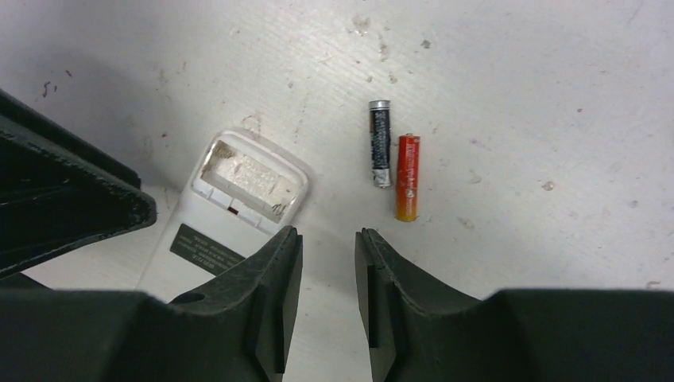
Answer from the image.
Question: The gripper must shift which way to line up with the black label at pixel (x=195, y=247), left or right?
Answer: Left.

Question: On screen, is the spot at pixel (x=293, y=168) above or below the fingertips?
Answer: Above.

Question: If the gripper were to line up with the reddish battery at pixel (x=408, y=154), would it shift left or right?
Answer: Right.

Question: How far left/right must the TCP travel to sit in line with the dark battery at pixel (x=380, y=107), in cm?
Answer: 2.5cm right.

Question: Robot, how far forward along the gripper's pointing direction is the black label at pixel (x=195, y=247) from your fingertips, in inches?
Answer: 0.3in.

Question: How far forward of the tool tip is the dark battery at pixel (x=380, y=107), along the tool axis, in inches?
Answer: 2.1in.

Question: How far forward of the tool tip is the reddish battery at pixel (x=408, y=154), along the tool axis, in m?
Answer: 0.038m.

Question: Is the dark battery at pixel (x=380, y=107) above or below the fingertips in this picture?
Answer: Above.

